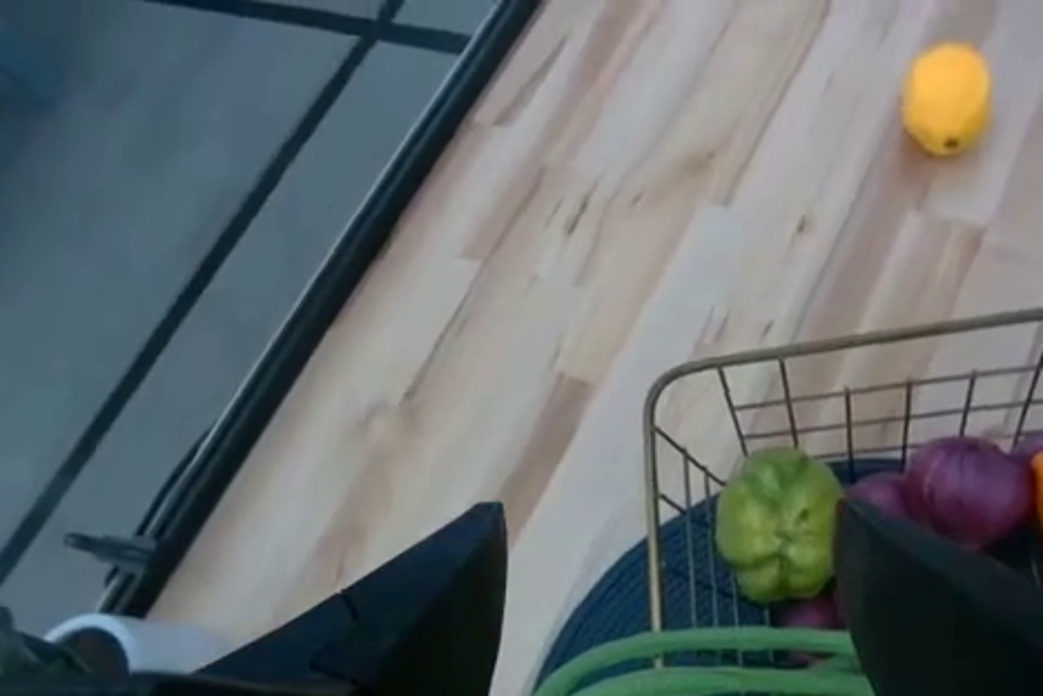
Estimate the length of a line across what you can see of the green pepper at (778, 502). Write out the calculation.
True size ≈ 6.7 cm
Opposite edges: (767, 604), (785, 446)
Apparent size = √((785 - 767)² + (604 - 446)²) = 159 px
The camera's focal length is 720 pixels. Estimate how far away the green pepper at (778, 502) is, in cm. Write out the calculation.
Depth = focal length × true size / apparent size = 720 × 6.7 / 159 = 30.3 cm
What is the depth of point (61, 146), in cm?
240.9
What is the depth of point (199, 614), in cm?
48.2
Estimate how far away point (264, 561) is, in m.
0.48
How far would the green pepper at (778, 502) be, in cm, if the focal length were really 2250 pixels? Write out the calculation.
Depth = focal length × true size / apparent size = 2250 × 6.7 / 159 = 94.8 cm
